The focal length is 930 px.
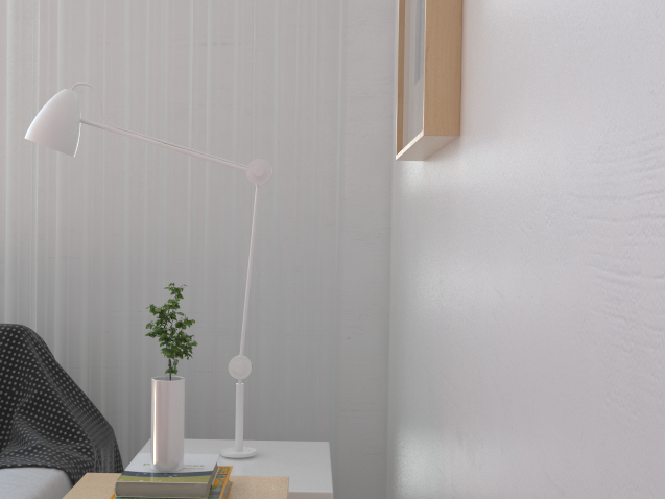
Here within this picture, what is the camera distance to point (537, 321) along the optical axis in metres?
0.82

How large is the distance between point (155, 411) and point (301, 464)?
1.73 feet

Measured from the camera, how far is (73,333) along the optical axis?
2288 mm

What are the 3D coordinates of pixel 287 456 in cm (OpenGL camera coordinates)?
(-9, -43, -190)

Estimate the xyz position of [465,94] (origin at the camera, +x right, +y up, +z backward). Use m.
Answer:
(0.18, 0.21, -1.23)

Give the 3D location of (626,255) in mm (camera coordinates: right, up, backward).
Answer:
(185, -4, -590)

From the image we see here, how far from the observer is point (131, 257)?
2.32m

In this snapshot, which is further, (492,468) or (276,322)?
(276,322)

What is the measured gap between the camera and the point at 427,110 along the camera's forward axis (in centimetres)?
127

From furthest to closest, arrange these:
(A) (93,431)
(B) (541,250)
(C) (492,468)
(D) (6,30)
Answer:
(D) (6,30), (A) (93,431), (C) (492,468), (B) (541,250)

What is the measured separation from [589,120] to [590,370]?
0.59ft

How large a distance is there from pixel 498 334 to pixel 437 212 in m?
0.52

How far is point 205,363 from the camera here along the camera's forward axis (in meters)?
2.32

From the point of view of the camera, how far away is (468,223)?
1.19 metres

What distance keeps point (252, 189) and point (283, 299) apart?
0.93 feet

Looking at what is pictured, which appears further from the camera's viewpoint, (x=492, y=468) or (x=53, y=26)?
(x=53, y=26)

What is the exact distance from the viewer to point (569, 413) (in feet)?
2.34

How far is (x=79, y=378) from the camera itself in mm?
2297

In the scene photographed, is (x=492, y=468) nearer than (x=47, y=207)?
Yes

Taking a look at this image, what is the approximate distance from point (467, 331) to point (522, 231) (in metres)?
0.33

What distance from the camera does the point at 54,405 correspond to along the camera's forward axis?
1.97 meters

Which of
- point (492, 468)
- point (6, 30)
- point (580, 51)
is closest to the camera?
point (580, 51)

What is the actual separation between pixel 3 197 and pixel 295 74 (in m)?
0.79
